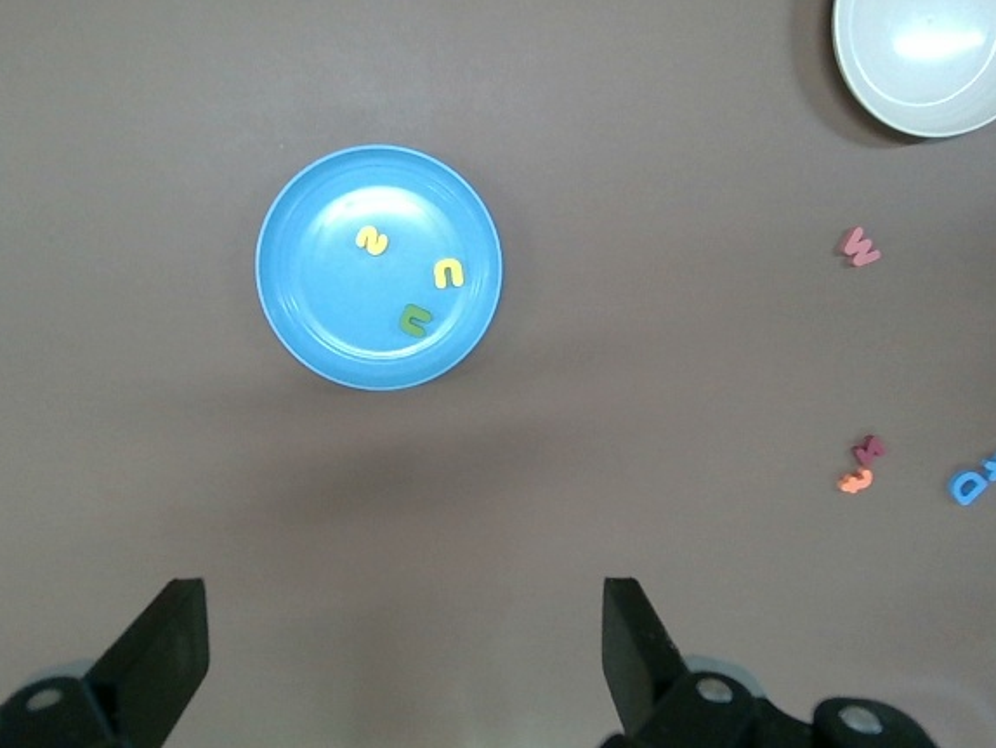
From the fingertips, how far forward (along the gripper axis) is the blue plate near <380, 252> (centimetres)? Moving straight along its axis, the tool tip reaches the level of the blue plate near <380, 252> after 39.9 cm.
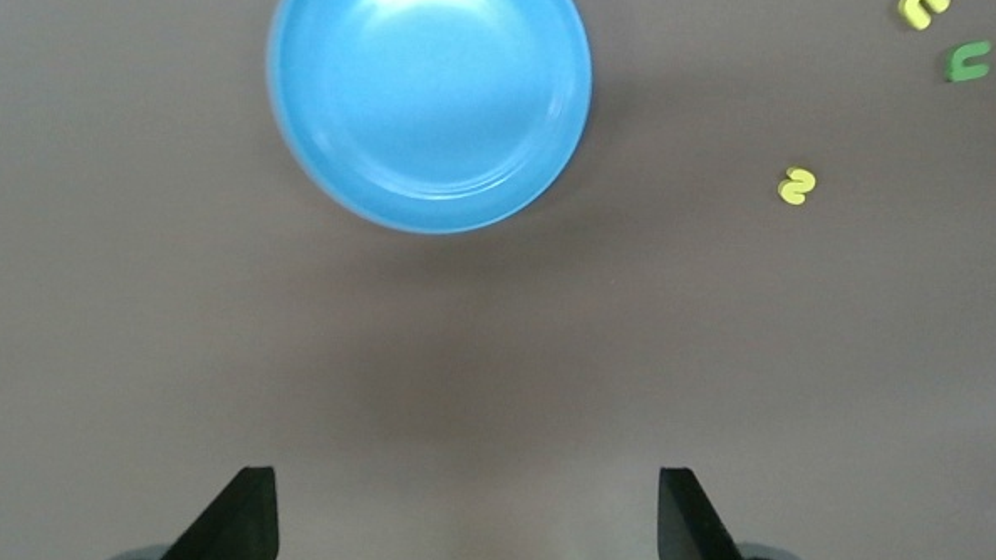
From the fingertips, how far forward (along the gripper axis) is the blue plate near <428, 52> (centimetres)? Moving straight along its axis, the tool tip reaches the level of the blue plate near <428, 52> after 26.3 cm.
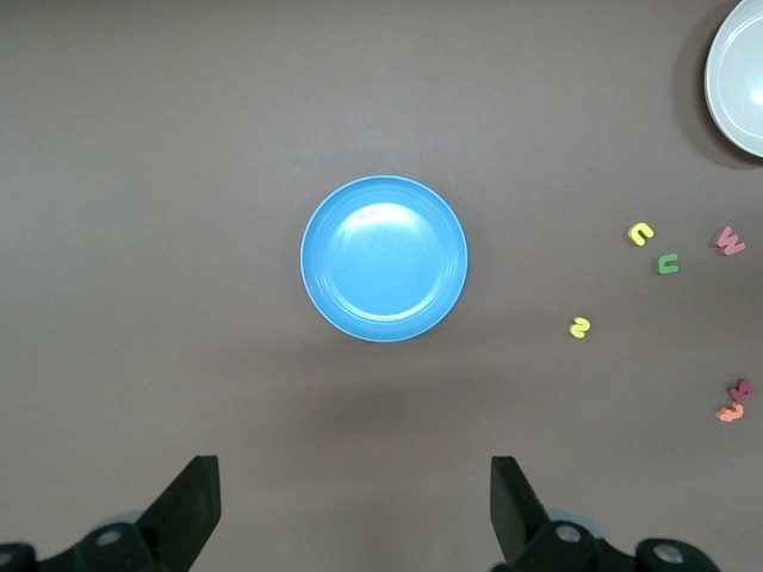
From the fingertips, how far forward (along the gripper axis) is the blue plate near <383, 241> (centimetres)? Moving straight along its axis, the tool tip reaches the level of the blue plate near <383, 241> after 40.5 cm.
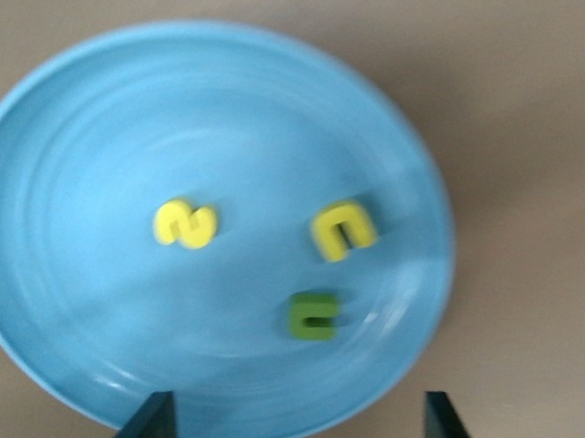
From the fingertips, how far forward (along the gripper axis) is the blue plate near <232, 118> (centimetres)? Moving straight along its axis, the tool tip reaches the level of the blue plate near <232, 118> after 2.2 cm.
